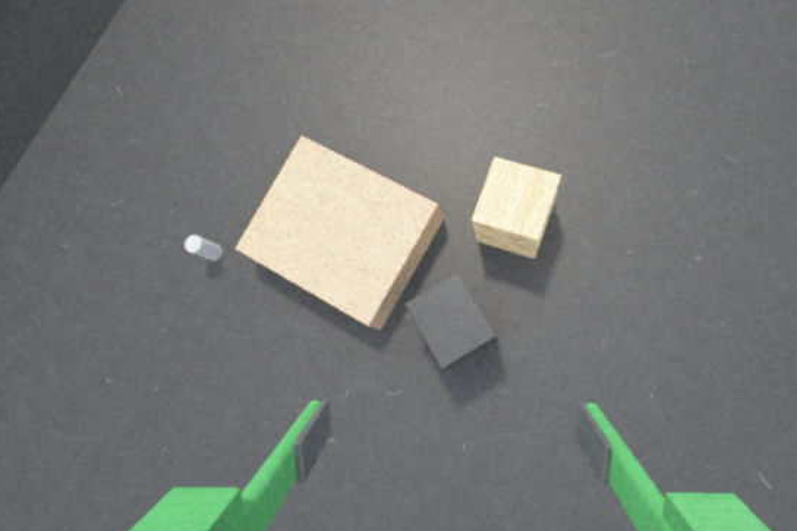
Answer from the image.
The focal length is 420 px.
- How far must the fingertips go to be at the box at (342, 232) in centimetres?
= 25.4
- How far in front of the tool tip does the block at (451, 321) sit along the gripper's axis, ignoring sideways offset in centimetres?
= 16.9
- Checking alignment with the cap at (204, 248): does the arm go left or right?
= left
